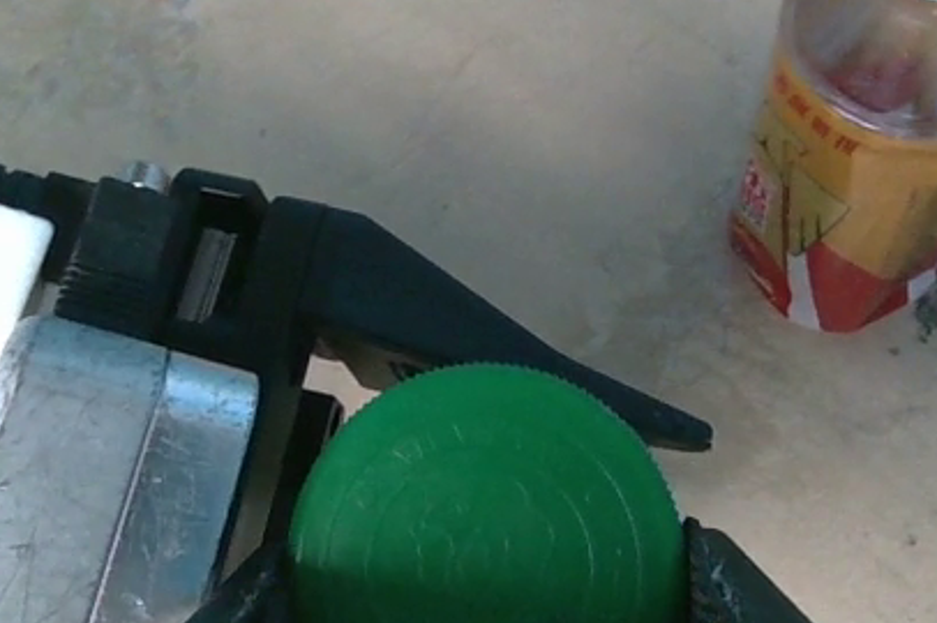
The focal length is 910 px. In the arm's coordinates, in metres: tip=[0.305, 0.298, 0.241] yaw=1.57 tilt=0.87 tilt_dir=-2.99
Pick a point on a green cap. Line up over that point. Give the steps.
Green cap: pixel (485, 568)
Going straight down, the gripper lands at: (492, 582)
Offset right in the picture: about 0.002 m
Offset up in the picture: about 0.001 m
Picture right, in the arm's axes = (cos(yaw), sin(yaw)) = (cos(1.57), sin(1.57)) = (0.001, 1.000)
Picture up, in the arm's axes = (-sin(yaw), cos(yaw)) = (-1.000, 0.001)
Move = offset right * picture right + offset up * picture up = 0.002 * (0.001, 1.000) + 0.001 * (-1.000, 0.001) = (-0.001, 0.002) m
New position = tip + move = (0.305, 0.298) + (-0.001, 0.002) = (0.304, 0.300) m
Distance to move = sqrt((-0.001)^2 + 0.002^2) = 0.002 m
Lined up before the move (within 0.02 m)? 0.002 < 0.02, so yes
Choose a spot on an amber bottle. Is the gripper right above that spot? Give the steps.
Amber bottle: pixel (905, 118)
Going straight down, the gripper lands at: (492, 582)
Offset right in the picture: about 0.079 m
Offset up in the picture: about 0.102 m
Picture right, in the arm's axes = (cos(yaw), sin(yaw)) = (cos(1.57), sin(1.57)) = (0.001, 1.000)
Picture up, in the arm's axes = (-sin(yaw), cos(yaw)) = (-1.000, 0.001)
Move = offset right * picture right + offset up * picture up = 0.079 * (0.001, 1.000) + 0.102 * (-1.000, 0.001) = (-0.102, 0.079) m
New position = tip + move = (0.305, 0.298) + (-0.102, 0.079) = (0.203, 0.377) m
Distance to move = sqrt((-0.102)^2 + 0.079^2) = 0.129 m
Lined up (within 0.02 m)? 0.129 >= 0.02, so no
